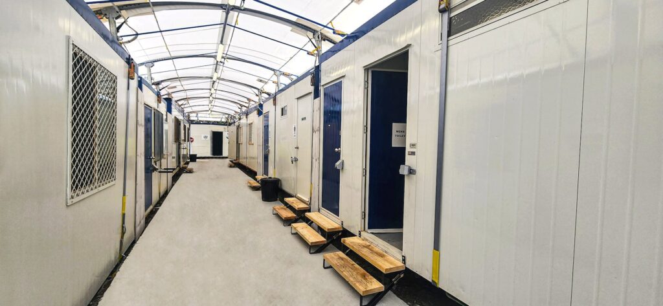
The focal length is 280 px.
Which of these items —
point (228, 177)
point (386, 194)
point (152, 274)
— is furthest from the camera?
point (228, 177)

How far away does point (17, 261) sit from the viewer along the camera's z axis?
1.41 m

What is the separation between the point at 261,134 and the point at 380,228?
6.29 metres

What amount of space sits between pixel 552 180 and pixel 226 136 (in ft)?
70.9

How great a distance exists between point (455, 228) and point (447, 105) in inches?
38.5

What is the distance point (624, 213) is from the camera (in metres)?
1.30

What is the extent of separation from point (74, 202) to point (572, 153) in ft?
10.6

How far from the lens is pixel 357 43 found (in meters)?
3.53

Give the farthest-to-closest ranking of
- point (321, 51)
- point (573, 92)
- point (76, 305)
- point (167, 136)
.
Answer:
point (167, 136)
point (321, 51)
point (76, 305)
point (573, 92)

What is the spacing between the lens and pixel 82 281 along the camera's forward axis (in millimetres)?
2195

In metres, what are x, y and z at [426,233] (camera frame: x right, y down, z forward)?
(0.83, 0.71, 2.43)

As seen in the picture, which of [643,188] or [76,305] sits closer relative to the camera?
[643,188]

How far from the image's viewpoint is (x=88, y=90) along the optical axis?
230cm

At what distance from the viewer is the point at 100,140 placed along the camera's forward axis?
2553 millimetres

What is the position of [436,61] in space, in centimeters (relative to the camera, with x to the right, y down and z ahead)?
(88, -78, 233)

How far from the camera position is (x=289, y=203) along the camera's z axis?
17.0 feet

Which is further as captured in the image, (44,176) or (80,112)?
(80,112)

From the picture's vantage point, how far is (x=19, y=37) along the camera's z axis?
141cm

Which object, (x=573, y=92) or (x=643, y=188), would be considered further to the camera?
(x=573, y=92)

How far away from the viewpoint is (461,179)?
83.0 inches

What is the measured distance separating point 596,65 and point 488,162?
0.78 metres

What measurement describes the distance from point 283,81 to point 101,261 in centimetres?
668

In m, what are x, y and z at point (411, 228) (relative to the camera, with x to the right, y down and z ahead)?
(0.76, 0.72, 2.62)
